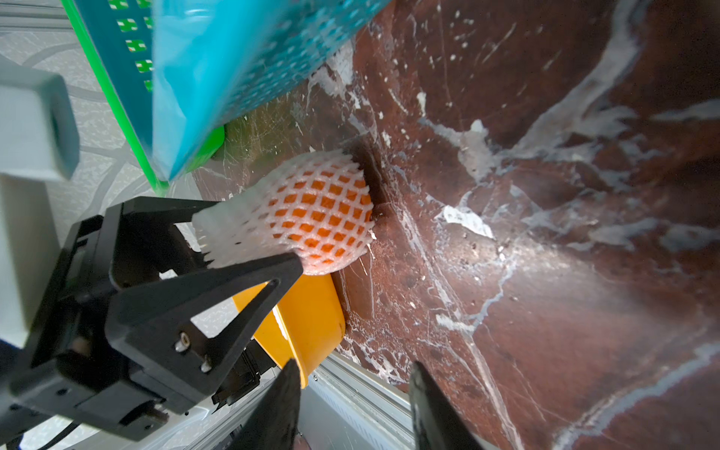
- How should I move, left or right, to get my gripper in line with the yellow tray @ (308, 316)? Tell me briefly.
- Left, as far as I can tell.
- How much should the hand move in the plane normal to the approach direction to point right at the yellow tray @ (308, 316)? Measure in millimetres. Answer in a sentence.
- Shift 40 mm left and 82 mm down.
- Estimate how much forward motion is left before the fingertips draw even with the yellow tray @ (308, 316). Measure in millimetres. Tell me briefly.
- 108 mm.
